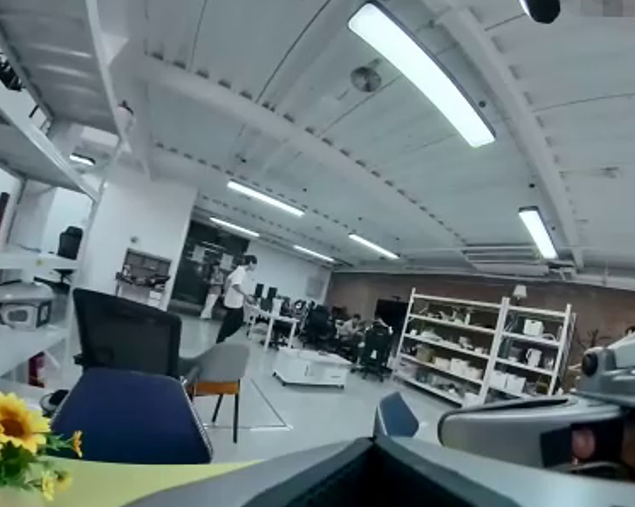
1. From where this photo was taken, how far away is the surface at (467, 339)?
around 3.75m
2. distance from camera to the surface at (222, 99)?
around 2.43m
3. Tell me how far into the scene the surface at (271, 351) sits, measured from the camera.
around 4.78m
